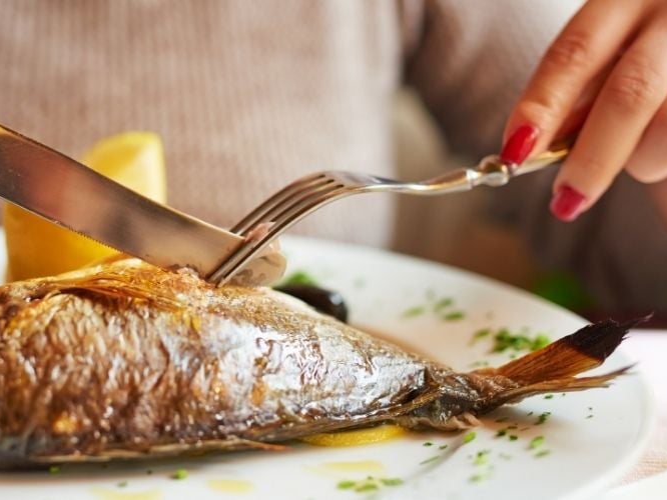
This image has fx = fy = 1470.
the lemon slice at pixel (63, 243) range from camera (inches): 16.9
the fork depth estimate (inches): 15.7
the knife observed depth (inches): 14.6
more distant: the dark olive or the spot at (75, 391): dark olive
